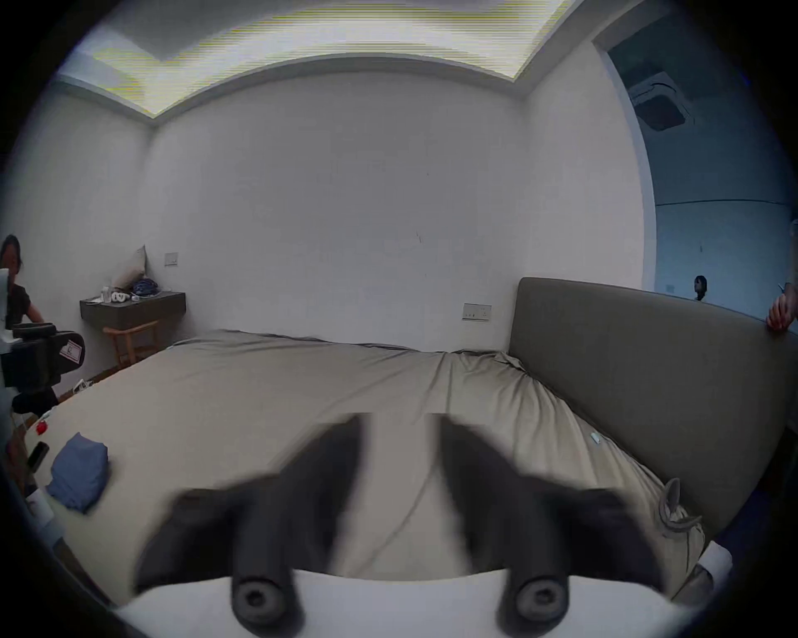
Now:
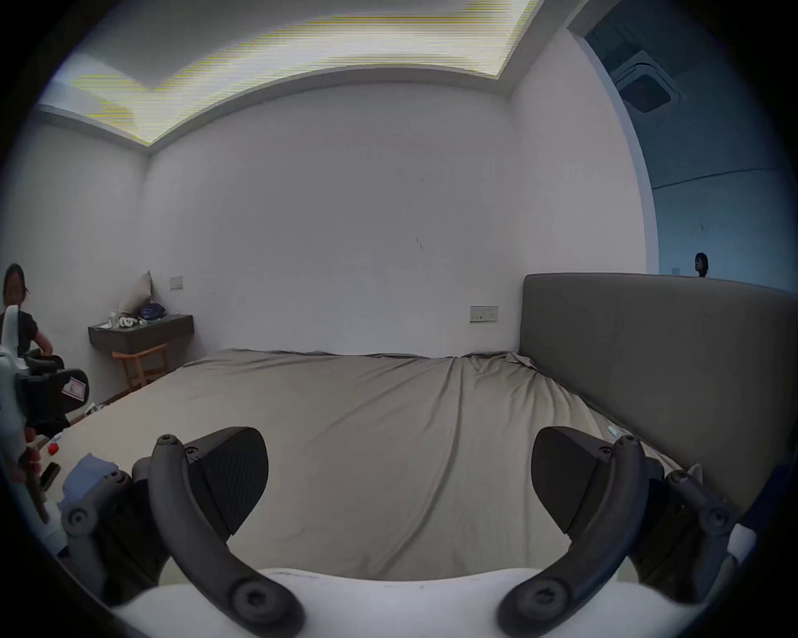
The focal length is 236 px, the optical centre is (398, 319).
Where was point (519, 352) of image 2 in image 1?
[508, 352]
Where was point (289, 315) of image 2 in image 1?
[282, 299]
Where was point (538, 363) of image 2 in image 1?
[527, 365]
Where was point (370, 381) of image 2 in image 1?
[360, 370]
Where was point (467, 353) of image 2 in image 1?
[457, 349]
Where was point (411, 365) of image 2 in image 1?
[402, 357]
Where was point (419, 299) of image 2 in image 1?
[414, 292]
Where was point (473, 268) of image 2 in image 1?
[470, 265]
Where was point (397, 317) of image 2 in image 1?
[391, 309]
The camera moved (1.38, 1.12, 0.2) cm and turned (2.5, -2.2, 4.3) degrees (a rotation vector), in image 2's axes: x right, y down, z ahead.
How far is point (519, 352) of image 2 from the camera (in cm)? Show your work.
Match in image 1: (508, 352)
Lens distortion: too large to triangulate
Estimated depth ≈ 133.2 cm
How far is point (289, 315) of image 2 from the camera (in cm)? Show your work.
Match in image 1: (282, 299)
Lens distortion: too large to triangulate
Estimated depth ≈ 133.5 cm
